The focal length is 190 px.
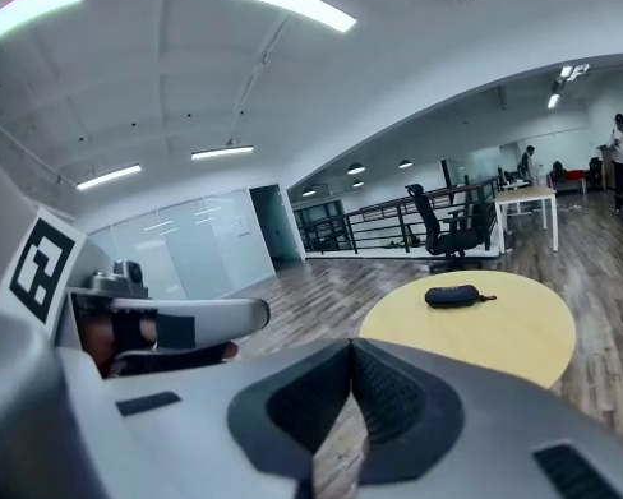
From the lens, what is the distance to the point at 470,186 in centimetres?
179.3

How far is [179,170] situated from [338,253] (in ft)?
13.725

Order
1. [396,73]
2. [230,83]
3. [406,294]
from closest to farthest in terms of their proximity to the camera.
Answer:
1. [406,294]
2. [396,73]
3. [230,83]

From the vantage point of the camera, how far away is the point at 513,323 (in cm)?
29.5

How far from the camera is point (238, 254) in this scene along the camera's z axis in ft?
15.190

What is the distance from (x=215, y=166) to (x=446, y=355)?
5.215 metres

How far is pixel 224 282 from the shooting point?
445.9cm

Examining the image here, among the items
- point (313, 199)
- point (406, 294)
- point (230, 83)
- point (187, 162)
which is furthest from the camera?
point (313, 199)

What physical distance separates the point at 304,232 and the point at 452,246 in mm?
4158

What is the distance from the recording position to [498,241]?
1.916 m

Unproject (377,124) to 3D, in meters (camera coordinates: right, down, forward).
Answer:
(0.937, -1.921, 2.495)

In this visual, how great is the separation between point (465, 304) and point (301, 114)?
183.47 inches

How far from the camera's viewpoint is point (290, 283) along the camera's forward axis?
147.68 inches

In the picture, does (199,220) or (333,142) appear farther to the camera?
(199,220)

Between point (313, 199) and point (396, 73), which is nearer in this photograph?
point (396, 73)

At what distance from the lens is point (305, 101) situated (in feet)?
11.303

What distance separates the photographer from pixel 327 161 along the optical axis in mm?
3658

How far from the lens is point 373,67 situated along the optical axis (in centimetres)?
214.3

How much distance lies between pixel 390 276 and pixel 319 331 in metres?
1.288

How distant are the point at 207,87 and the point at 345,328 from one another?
162.73 inches

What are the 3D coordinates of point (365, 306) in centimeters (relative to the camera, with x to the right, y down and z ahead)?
(57.8, 63.5, 200.1)

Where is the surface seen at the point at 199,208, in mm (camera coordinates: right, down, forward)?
(-2575, -903, 4211)
